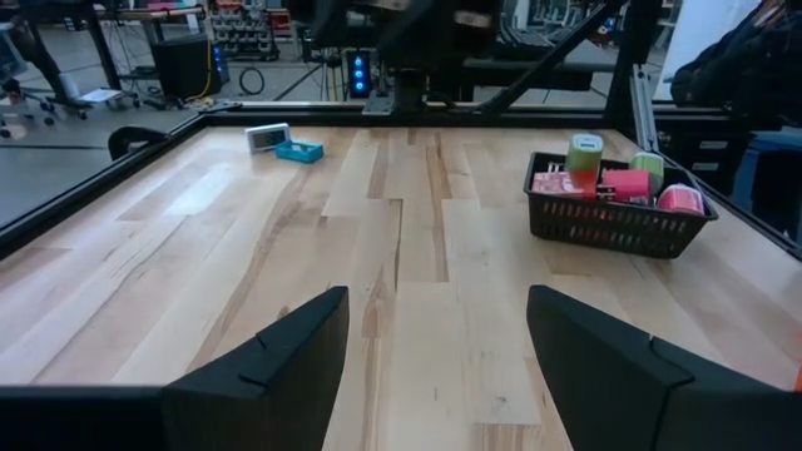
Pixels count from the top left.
How far left/right must the TCP travel to sit in line with the black basket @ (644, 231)? No need to be exact. Tell me briefly.
Maybe 201 millimeters to the right.
500 millimeters forward along the gripper axis — would that still leave it short of the black basket?
nope
